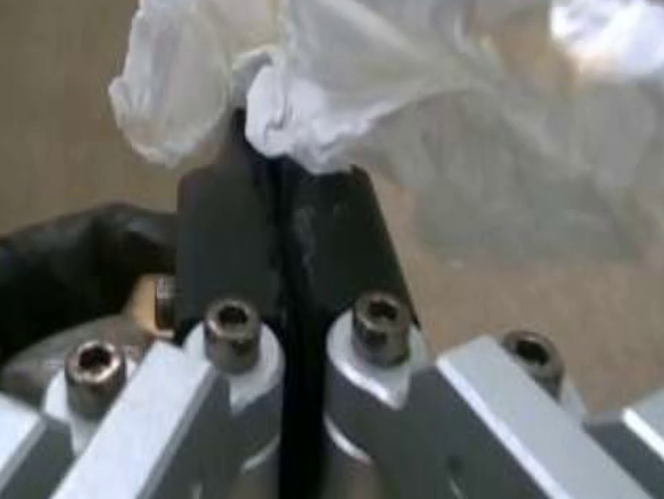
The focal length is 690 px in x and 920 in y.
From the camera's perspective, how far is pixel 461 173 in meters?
0.124

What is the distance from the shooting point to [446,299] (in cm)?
89.2

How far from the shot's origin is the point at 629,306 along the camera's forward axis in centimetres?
103.2

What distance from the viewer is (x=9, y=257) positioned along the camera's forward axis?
1.087 ft

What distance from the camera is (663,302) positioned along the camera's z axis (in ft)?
3.495

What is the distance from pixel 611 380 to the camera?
94.8 centimetres
